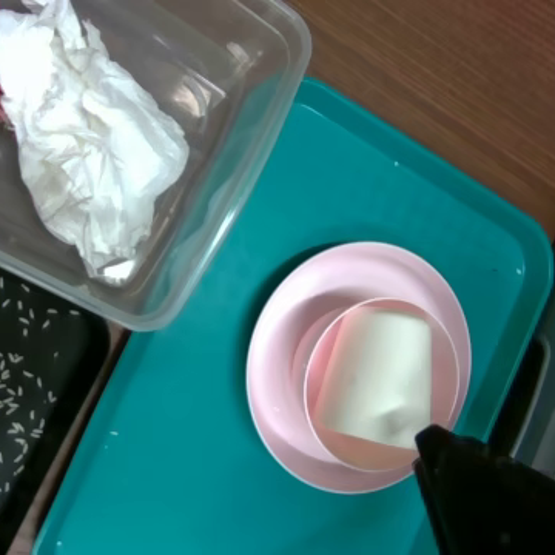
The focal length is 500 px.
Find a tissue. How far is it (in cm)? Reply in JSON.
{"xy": [104, 147], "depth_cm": 30.0}
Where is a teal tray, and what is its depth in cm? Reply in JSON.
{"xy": [176, 487], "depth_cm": 35.9}
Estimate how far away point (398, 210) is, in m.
0.395
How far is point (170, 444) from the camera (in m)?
0.357
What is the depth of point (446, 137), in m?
0.407
